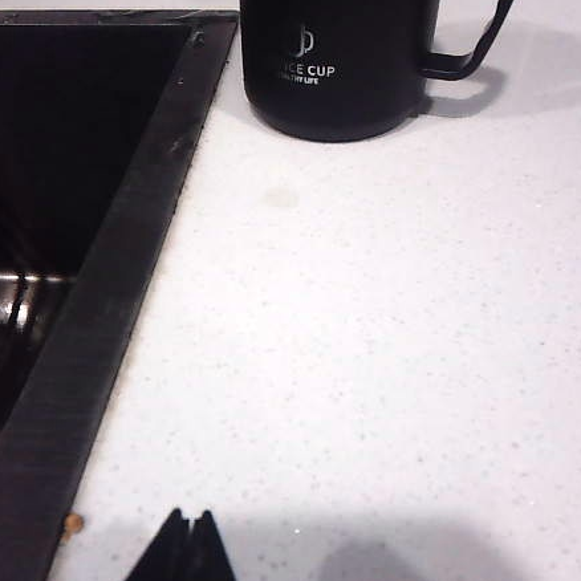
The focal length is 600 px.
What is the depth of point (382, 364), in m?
0.178
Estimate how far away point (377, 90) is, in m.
0.251
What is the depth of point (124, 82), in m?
0.377
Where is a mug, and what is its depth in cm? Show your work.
Position in the image: (340, 57)
Opposite edges: (244, 63), (480, 63)
Size in pixels = 480 − 244 = 236 px
True size ≈ 10.0 cm
Depth = focal length × true size / size in pixels = 600 × 10.0 / 236 = 25.4 cm
